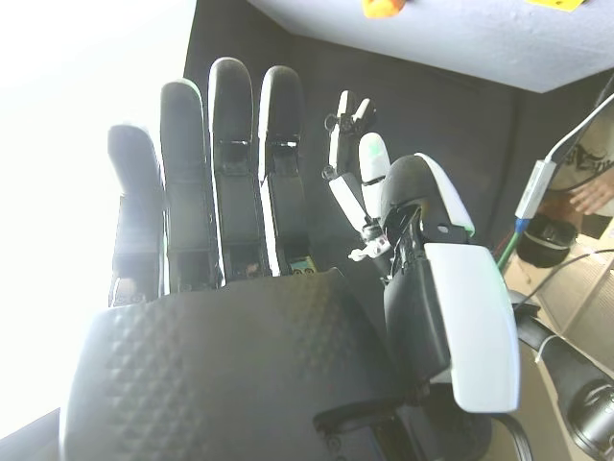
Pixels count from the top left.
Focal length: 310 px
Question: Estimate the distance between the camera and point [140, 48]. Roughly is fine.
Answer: Roughly 434 mm from the viewpoint.

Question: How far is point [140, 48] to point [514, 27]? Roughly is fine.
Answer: About 512 mm, straight-line.

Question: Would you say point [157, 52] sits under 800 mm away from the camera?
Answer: yes

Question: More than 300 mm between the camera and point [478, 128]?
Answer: yes

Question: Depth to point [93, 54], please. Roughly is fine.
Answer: I'd say 398 mm.

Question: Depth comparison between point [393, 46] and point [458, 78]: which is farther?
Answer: Point [458, 78] is more distant.

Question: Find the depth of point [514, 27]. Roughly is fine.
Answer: Roughly 364 mm from the viewpoint.

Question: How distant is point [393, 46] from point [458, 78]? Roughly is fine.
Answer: 215 mm or so.

